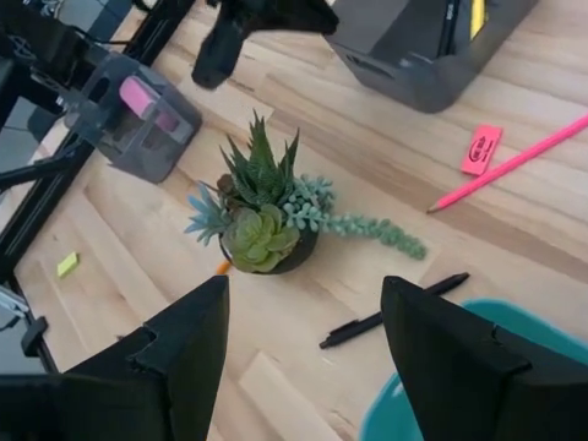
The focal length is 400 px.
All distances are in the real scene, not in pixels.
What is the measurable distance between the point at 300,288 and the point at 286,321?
0.120 ft

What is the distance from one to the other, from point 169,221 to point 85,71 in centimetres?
30.1

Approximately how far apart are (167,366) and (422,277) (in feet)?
1.079

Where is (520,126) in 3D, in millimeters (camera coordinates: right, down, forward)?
(200, -83, 363)

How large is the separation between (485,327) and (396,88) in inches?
14.34

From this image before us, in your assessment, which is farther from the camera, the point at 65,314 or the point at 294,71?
the point at 65,314

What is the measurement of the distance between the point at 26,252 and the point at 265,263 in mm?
564

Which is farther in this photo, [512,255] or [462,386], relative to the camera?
[512,255]

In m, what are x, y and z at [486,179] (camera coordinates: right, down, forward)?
(0.168, -0.036, 0.357)

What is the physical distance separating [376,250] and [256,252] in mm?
116

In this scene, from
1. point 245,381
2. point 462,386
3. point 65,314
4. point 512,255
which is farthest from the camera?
point 65,314

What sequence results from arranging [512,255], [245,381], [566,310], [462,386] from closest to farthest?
[462,386] < [566,310] < [512,255] < [245,381]

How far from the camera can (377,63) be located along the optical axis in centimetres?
37.5

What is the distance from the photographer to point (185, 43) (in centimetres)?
65.4

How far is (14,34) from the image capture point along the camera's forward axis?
20.17 inches

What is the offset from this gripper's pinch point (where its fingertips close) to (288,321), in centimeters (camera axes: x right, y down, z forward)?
(-1.0, 8.3, 29.6)

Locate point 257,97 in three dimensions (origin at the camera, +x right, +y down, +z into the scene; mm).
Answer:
(-49, -164, 531)

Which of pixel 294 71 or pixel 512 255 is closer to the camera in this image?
pixel 512 255

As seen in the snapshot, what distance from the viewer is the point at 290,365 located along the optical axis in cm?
38.8

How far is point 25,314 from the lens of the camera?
2.047ft

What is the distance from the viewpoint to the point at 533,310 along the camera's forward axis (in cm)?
31.3

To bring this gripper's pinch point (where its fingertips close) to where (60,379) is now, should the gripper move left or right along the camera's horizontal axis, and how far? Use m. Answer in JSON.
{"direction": "left", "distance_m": 0.025}

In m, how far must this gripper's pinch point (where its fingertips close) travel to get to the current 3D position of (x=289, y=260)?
0.267

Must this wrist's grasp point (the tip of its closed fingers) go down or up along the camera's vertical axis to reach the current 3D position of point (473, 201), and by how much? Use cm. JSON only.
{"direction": "up", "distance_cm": 3.6}

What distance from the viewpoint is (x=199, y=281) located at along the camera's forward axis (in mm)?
477

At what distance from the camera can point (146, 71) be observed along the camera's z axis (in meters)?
0.543

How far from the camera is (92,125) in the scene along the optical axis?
642 mm
